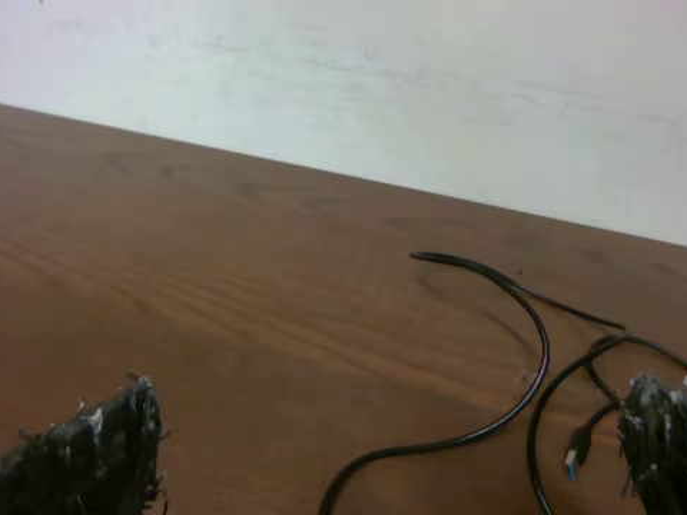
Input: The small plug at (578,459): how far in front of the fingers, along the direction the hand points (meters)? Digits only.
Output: 0.136
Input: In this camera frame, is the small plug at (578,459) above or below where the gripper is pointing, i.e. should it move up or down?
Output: down
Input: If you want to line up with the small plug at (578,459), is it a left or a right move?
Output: right
